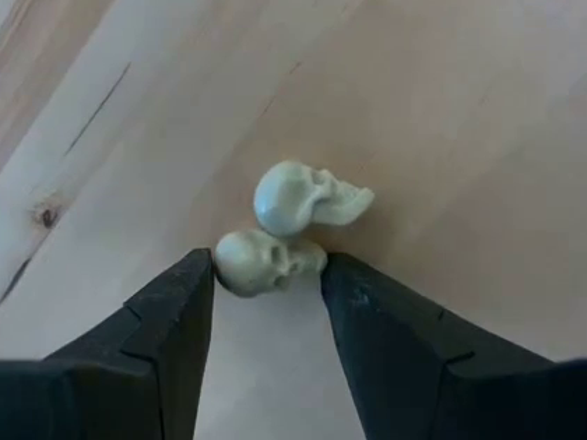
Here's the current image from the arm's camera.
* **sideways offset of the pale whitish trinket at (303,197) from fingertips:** Right by 0.4 centimetres.
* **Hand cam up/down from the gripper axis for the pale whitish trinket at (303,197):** Up.
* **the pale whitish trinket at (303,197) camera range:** 9.4 centimetres.
